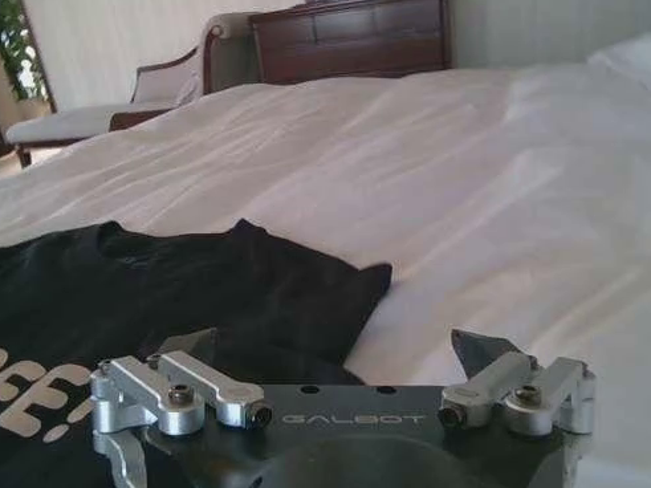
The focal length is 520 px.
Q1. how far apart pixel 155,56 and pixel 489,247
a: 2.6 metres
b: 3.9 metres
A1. b

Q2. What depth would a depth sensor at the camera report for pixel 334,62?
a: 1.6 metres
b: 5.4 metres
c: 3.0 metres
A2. c

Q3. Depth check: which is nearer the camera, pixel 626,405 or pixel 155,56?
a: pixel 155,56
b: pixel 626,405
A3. b

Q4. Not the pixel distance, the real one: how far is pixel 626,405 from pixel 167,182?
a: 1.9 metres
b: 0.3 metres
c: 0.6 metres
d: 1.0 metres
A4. c

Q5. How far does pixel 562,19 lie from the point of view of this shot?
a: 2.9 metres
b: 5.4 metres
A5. a

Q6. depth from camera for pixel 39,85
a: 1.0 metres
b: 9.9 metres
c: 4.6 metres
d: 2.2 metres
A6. c

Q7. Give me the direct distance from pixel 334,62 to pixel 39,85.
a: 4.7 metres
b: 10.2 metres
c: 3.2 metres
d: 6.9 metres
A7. c

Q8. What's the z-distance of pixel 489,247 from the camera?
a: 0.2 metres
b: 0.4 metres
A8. b

